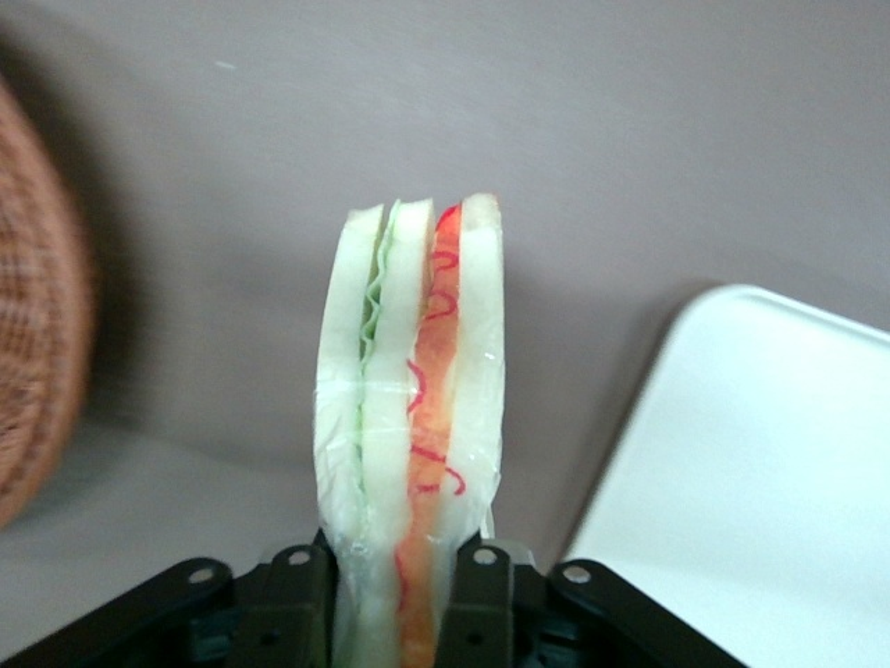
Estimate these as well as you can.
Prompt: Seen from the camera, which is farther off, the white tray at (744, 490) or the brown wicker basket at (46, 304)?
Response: The white tray.

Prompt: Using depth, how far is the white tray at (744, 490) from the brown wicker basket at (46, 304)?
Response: Approx. 34.9 cm.

